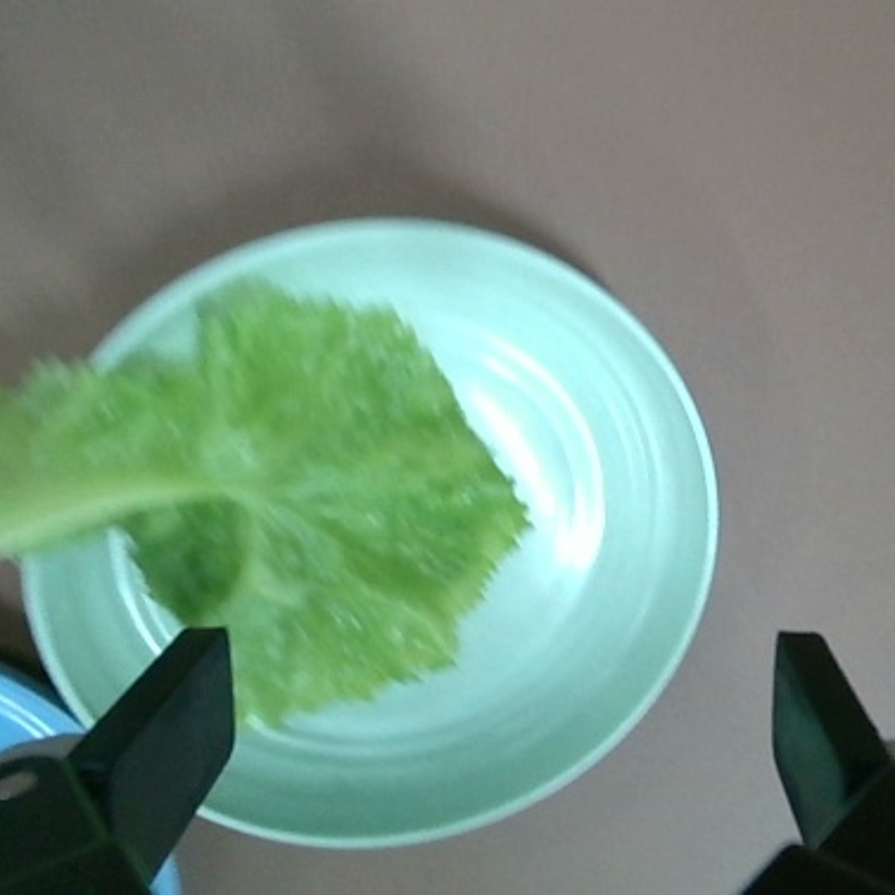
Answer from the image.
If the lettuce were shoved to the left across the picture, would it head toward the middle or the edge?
the edge
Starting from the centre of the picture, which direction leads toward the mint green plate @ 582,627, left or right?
right
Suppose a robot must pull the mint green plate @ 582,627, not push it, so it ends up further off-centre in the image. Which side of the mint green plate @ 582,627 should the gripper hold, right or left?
right
